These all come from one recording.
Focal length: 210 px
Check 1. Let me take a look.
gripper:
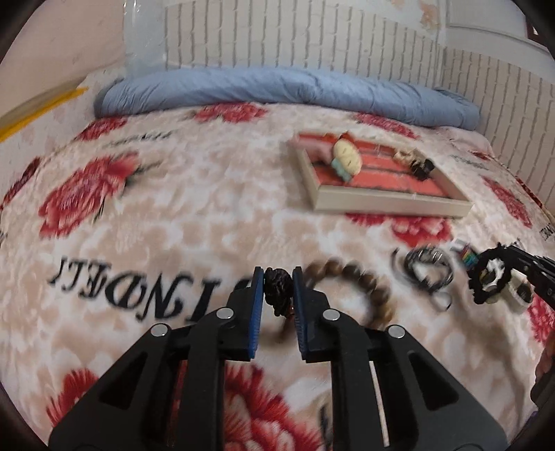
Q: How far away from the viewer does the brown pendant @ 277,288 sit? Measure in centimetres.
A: 11.4 cm
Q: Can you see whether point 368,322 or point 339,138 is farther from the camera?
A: Point 339,138
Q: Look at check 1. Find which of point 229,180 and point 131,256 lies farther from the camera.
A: Point 229,180
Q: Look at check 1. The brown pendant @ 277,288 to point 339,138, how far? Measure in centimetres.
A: 34.2 cm
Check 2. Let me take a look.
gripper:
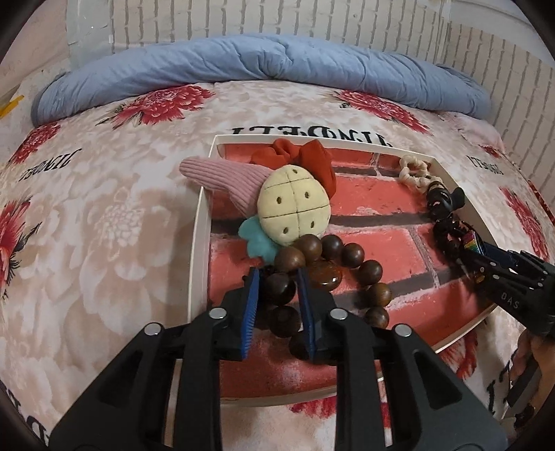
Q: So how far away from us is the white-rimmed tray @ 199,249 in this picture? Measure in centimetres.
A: 13.6 cm
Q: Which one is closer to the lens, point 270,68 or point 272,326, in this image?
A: Point 272,326
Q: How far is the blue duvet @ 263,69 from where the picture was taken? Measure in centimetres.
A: 50.4 cm
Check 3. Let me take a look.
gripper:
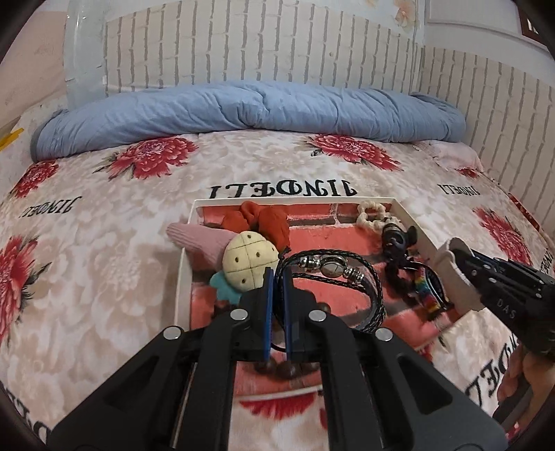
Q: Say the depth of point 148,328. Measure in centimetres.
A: 16.5 cm
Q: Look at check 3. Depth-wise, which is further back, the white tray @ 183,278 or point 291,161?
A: Point 291,161
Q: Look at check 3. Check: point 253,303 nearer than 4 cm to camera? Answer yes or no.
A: No
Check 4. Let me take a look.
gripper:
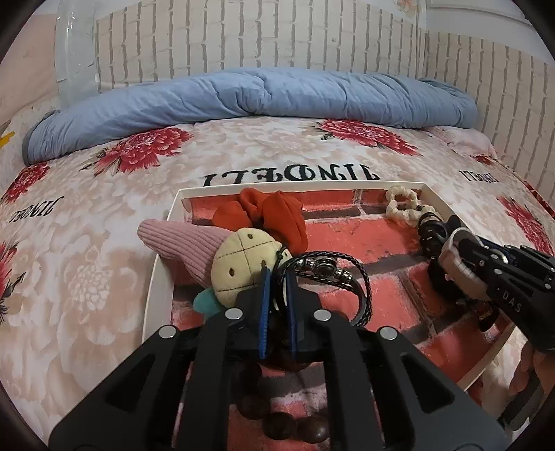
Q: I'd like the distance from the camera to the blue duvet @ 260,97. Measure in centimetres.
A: 53.1 cm
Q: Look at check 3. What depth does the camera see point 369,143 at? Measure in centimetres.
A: 68.2 cm
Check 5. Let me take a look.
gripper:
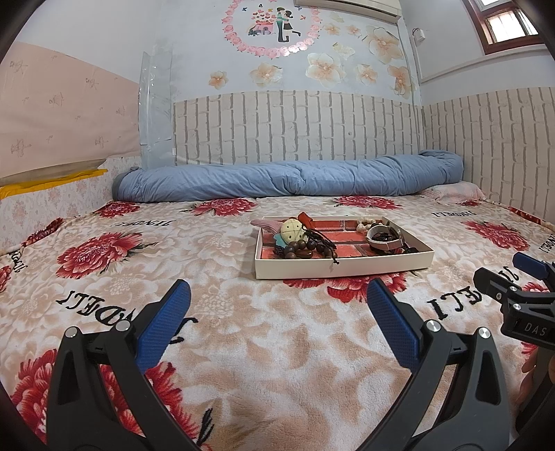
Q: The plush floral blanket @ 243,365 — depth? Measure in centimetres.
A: 17.5 cm
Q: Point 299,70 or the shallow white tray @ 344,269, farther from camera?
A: Point 299,70
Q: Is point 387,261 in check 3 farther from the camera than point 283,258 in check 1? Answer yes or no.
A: Yes
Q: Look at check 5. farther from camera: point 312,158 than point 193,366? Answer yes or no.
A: Yes
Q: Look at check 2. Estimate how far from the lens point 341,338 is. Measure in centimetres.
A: 6.5 cm
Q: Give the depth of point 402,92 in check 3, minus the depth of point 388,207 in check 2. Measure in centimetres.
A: 80.3 cm
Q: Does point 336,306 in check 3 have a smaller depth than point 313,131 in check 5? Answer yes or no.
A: Yes
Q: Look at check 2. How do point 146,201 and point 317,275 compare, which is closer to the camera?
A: Point 317,275
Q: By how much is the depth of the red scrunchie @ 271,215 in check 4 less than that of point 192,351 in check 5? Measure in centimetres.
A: 2.6 cm
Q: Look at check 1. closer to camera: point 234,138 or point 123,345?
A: Point 123,345
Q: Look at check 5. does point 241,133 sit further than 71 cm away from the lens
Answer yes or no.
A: Yes
